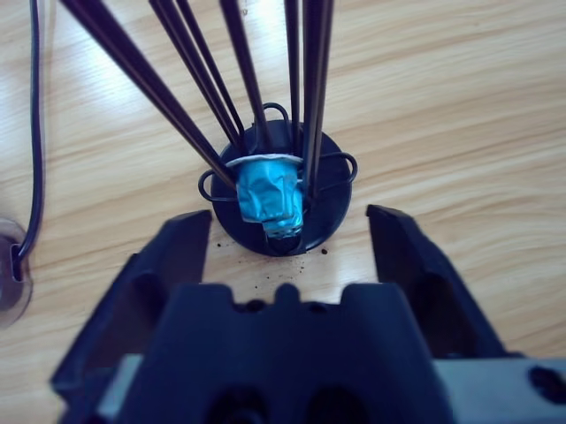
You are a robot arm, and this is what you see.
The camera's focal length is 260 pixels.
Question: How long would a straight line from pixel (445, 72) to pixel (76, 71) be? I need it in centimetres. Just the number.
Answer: 33.3

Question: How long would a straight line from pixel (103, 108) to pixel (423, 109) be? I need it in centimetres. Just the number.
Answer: 27.7

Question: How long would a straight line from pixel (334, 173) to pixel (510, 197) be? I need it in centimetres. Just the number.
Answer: 13.9

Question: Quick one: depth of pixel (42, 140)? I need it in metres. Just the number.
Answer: 0.230

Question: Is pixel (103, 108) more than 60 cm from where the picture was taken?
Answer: no

